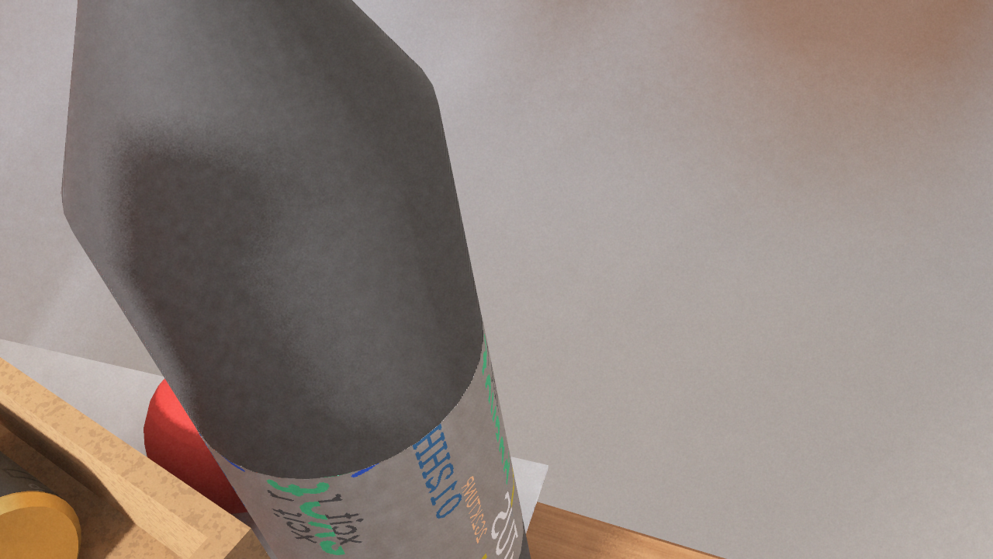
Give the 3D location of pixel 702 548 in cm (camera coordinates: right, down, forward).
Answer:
(22.2, 28.9, 102.3)

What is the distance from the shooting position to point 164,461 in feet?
1.26

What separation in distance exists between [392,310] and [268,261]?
35mm

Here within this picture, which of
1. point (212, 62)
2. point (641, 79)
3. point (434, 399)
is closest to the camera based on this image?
point (212, 62)

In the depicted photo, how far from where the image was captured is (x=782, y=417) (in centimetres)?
112.1

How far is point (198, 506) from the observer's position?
339mm

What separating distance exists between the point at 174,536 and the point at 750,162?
1196 mm

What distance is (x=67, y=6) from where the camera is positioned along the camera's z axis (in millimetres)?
1999

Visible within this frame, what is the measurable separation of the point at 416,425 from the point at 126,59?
116 mm

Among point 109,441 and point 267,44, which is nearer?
point 267,44

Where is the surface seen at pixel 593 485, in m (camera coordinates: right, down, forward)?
(0.111, 0.236, 1.090)

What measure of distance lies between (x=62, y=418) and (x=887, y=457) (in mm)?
937

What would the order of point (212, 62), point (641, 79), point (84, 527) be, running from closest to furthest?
point (212, 62), point (84, 527), point (641, 79)

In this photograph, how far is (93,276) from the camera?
4.686 ft

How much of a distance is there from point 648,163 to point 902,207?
36.4cm

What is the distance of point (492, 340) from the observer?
1.25m

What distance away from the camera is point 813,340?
119.0cm

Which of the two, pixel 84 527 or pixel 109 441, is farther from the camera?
pixel 84 527

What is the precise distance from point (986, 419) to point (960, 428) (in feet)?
0.11

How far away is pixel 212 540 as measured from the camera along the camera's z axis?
329mm

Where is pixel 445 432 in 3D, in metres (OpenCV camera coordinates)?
(-0.014, 0.042, 0.258)

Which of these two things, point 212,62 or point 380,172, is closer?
point 212,62

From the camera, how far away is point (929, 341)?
116.8 cm
